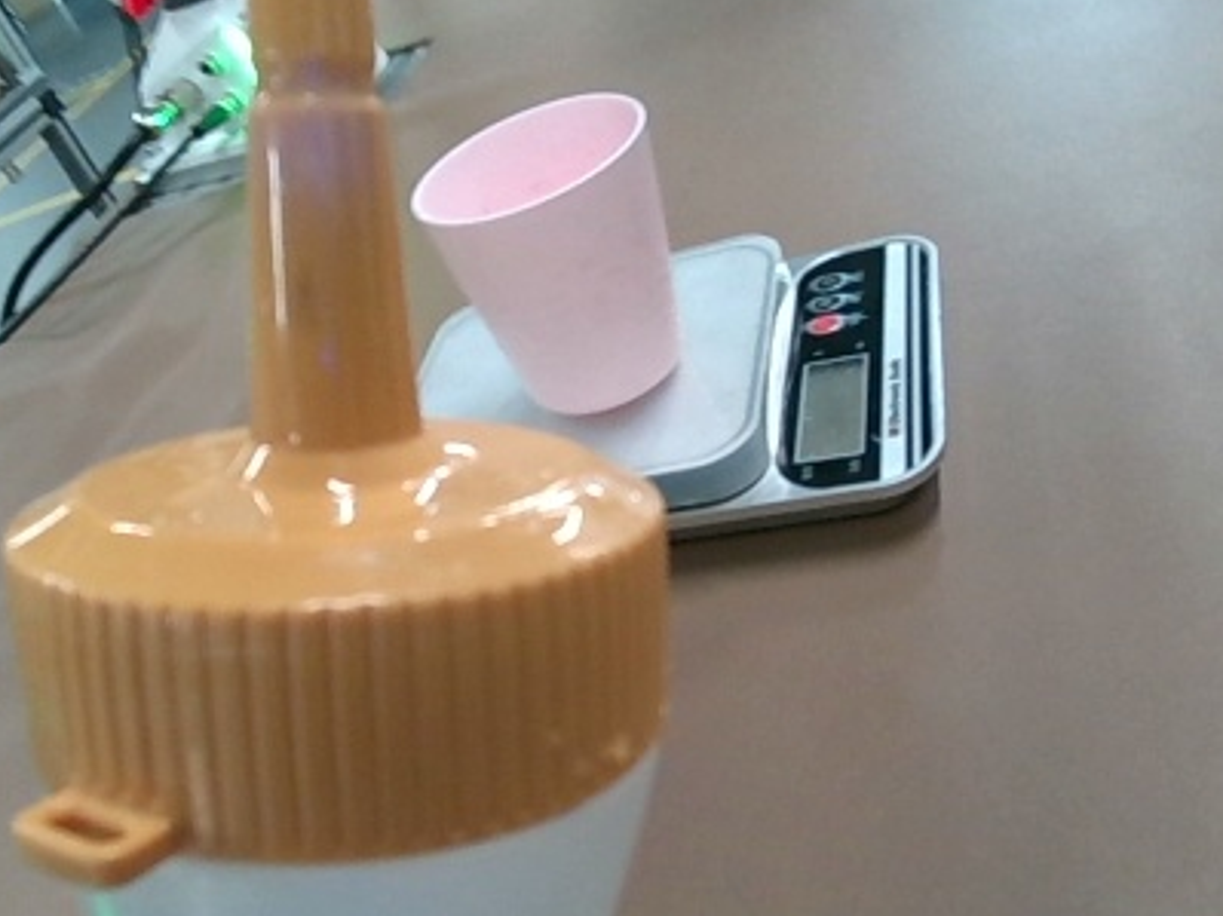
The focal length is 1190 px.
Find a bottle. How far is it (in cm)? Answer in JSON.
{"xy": [338, 785], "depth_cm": 7.2}
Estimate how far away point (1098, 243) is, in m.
0.429
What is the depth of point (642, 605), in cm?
8.0
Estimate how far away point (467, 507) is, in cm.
8.0
